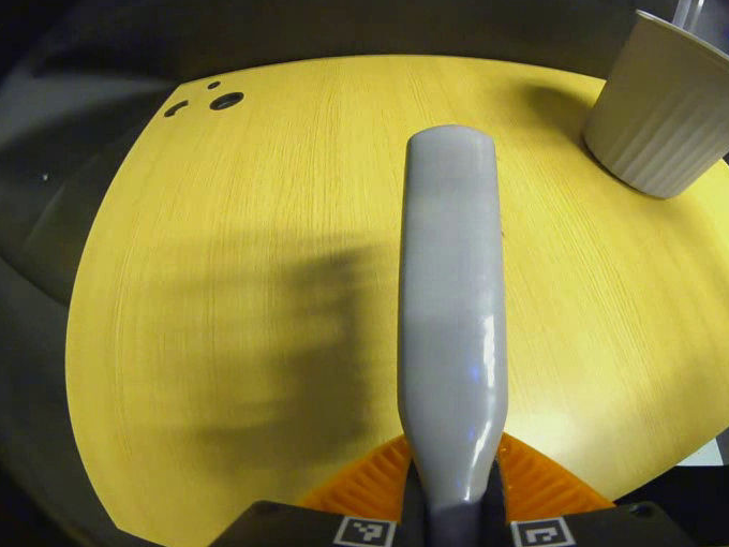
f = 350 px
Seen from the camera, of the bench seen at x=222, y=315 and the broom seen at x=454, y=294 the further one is the bench.
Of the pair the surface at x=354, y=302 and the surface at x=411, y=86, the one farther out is the surface at x=411, y=86.
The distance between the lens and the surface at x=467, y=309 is 9.6 centimeters.
